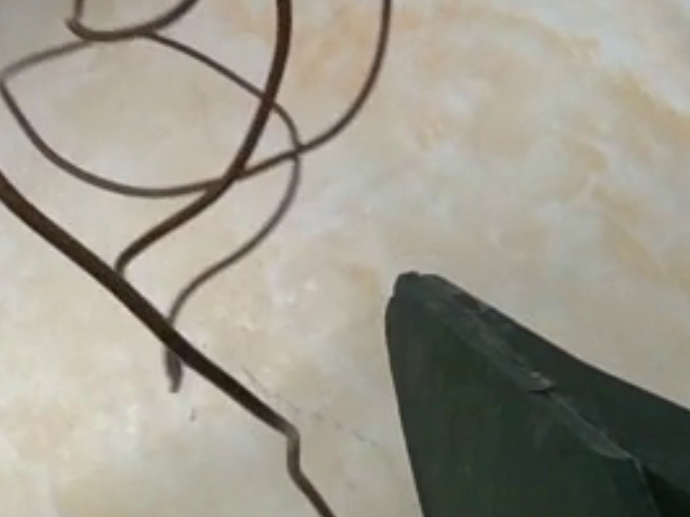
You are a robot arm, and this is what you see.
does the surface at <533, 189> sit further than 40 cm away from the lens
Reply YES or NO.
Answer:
NO
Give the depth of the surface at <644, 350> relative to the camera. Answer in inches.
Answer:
11.8 in
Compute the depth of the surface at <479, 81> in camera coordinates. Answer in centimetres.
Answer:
34.2 cm
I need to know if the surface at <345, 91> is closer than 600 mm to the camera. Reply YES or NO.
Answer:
YES
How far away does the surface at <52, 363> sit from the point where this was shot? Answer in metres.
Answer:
0.336 m
